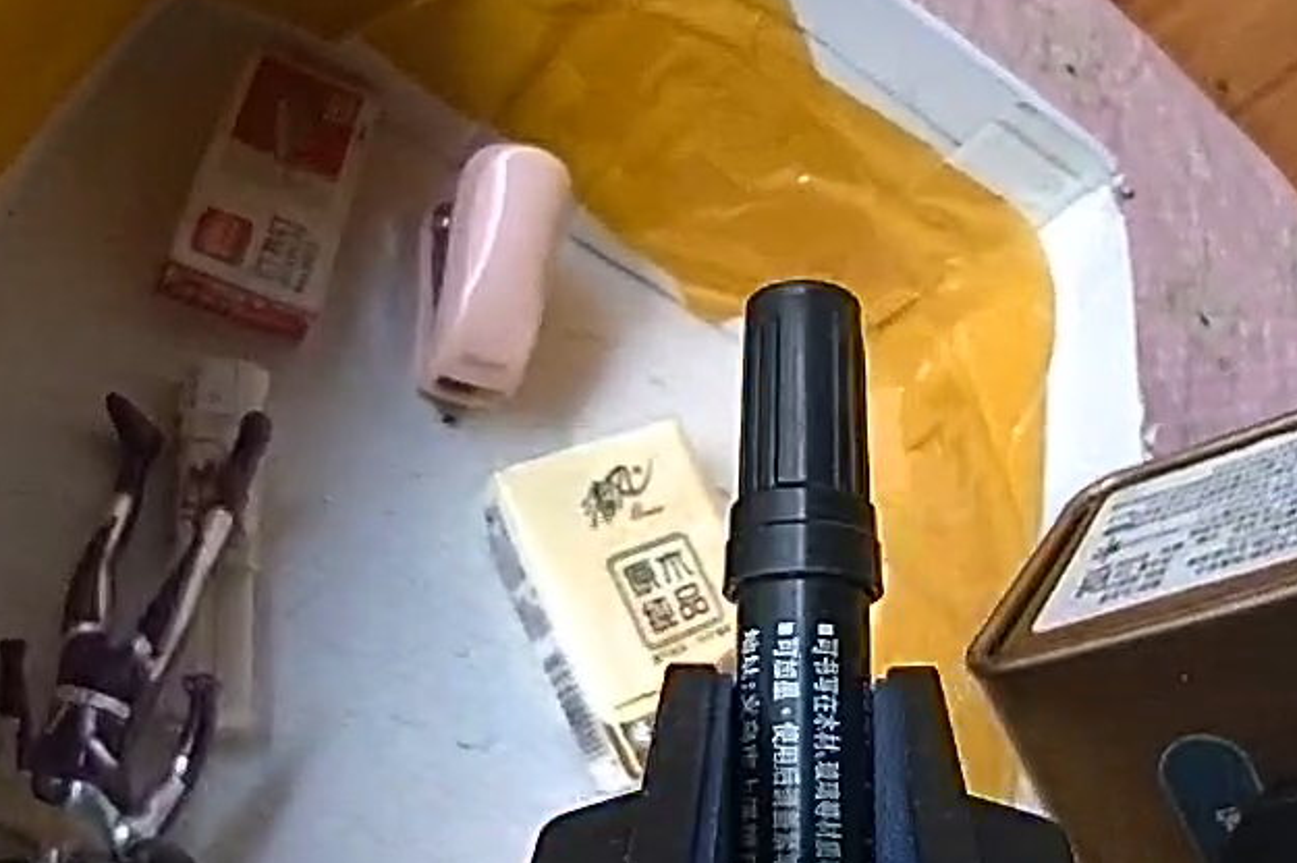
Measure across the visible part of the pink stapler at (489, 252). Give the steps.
Physical size ≈ 6.6 cm
Endpoints: (449, 413), (516, 144)
Size in pixels = √((516 - 449)² + (413 - 144)²) = 277 px
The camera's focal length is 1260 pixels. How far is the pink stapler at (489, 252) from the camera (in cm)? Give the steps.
Distance from the camera = focal length · physical size / size in pixels = 1260 · 6.6 / 277 = 30.0 cm
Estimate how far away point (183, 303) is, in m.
0.266
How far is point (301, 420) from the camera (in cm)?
27.3
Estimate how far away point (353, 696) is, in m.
0.251
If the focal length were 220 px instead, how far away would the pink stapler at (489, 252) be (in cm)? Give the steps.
Distance from the camera = focal length · physical size / size in pixels = 220 · 6.6 / 277 = 5.2 cm
